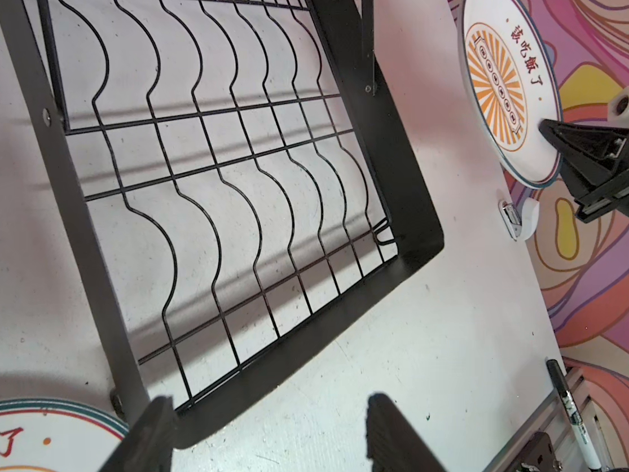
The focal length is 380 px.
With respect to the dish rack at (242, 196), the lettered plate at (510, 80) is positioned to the right in the frame.
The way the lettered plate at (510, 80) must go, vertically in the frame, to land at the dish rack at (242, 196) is down.
